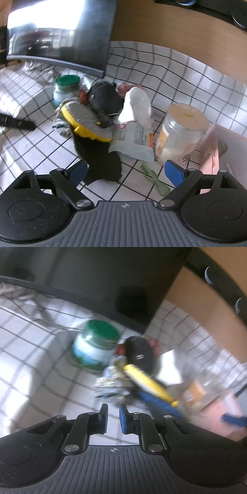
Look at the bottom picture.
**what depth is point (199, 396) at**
It's roughly 11.4 inches from the lens.

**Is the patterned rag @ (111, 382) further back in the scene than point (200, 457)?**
Yes.

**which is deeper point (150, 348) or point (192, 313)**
That would be point (192, 313).

